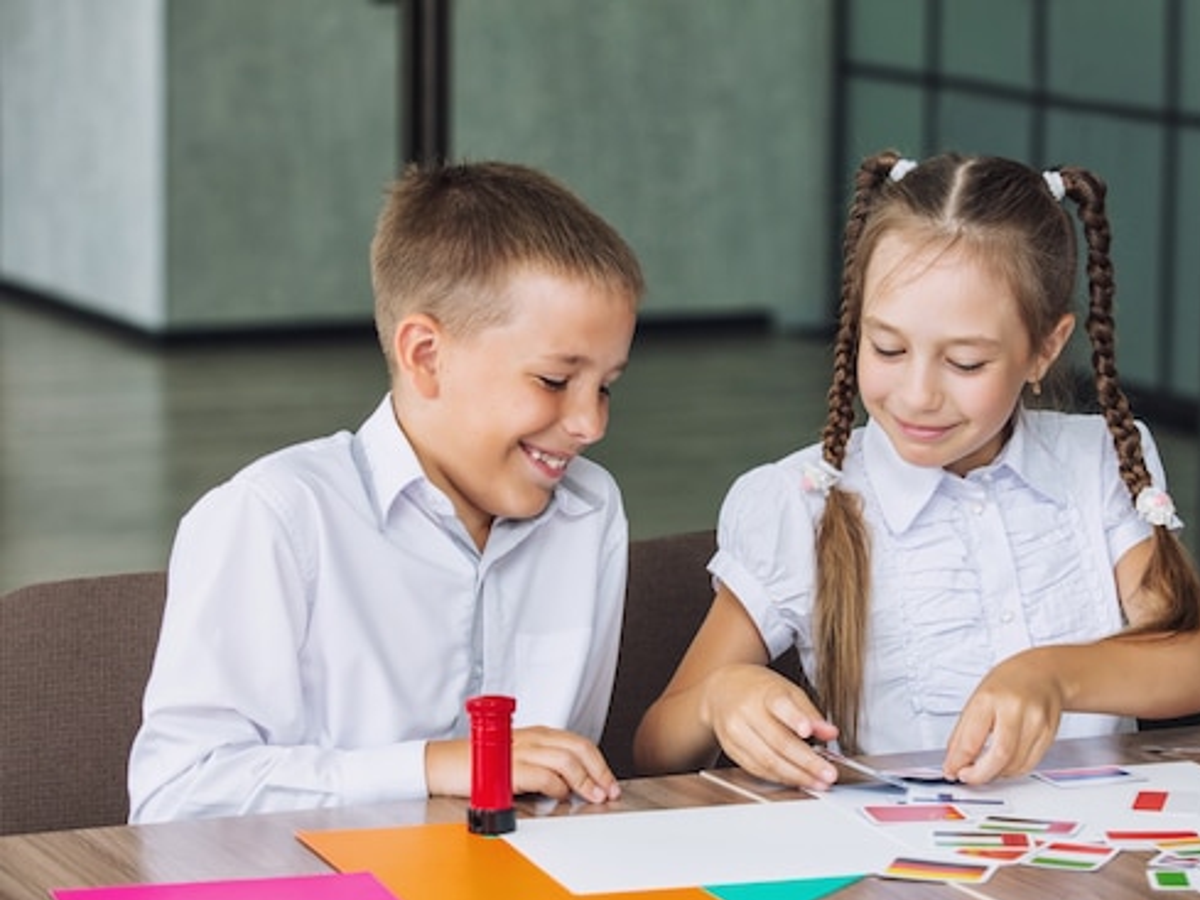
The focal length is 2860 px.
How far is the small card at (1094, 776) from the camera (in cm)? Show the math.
Opposite edges: (1037, 779), (1134, 773)
True size ≈ 7.6 cm
Apparent size = √((1134 − 1037)² + (779 − 773)²) = 97 px
Distance = focal length × true size / apparent size = 2860 × 7.6 / 97 = 224.1 cm
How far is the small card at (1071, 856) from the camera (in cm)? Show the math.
Opposite edges: (1032, 852), (1113, 858)
True size ≈ 5.8 cm
Apparent size = √((1113 − 1032)² + (858 − 852)²) = 81 px
Distance = focal length × true size / apparent size = 2860 × 5.8 / 81 = 204.8 cm
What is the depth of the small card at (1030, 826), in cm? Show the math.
Opposite edges: (981, 822), (1081, 830)
True size ≈ 7.3 cm
Apparent size = √((1081 − 981)² + (830 − 822)²) = 100 px
Distance = focal length × true size / apparent size = 2860 × 7.3 / 100 = 208.8 cm
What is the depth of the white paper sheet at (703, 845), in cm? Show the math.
Opposite edges: (527, 858), (884, 835)
True size ≈ 25.2 cm
Apparent size = √((884 − 527)² + (858 − 835)²) = 358 px
Distance = focal length × true size / apparent size = 2860 × 25.2 / 358 = 201.3 cm
